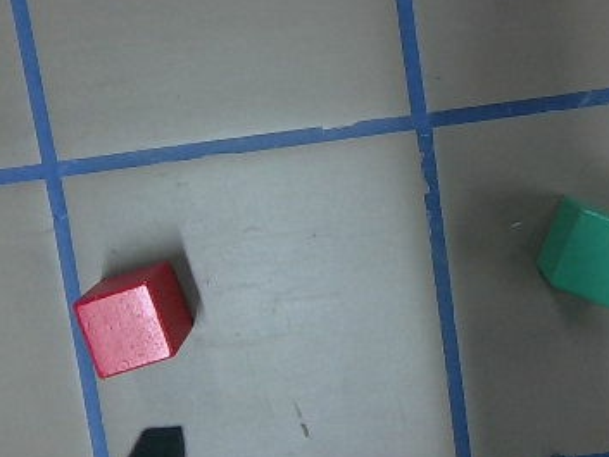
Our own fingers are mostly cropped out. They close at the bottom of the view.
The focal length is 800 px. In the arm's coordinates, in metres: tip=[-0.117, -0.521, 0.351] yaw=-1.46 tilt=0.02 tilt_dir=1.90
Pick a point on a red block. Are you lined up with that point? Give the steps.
Red block: pixel (137, 318)
Going straight down, the gripper lands at: (392, 181)
Offset right in the picture ≈ -0.153 m
Offset up in the picture ≈ -0.075 m
Picture right, in the arm's axes = (cos(yaw), sin(yaw)) = (cos(-1.46), sin(-1.46)) = (0.111, -0.994)
Picture up, in the arm's axes = (-sin(yaw), cos(yaw)) = (0.994, 0.111)
Move = offset right * picture right + offset up * picture up = -0.153 * (0.111, -0.994) + (-0.075) * (0.994, 0.111) = (-0.092, 0.144) m
Target = tip + move = (-0.117, -0.521) + (-0.092, 0.144) = (-0.209, -0.377) m
Distance to move = sqrt((-0.092)^2 + 0.144^2) = 0.171 m
Lined up (within 0.02 m)? 0.171 >= 0.02, so no
